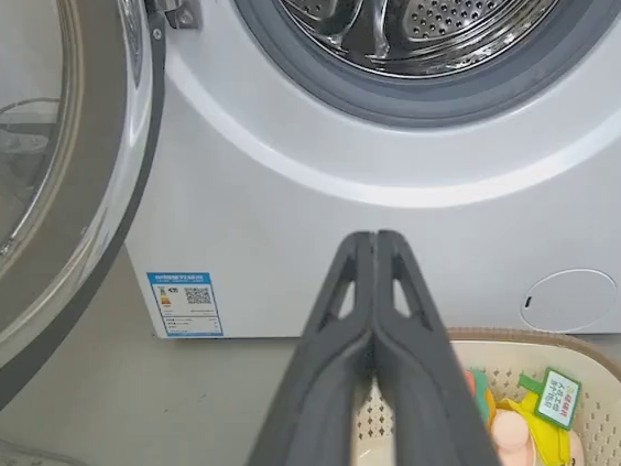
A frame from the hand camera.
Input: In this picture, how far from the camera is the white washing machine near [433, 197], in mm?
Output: 539 millimeters
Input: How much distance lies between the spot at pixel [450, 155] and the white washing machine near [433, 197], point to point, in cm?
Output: 4.7 centimeters
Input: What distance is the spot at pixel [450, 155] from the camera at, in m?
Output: 0.518 meters
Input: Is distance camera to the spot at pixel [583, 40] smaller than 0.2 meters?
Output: no
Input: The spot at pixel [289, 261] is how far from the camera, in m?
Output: 0.601 meters
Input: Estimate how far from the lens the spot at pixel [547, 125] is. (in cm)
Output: 48.9 centimeters
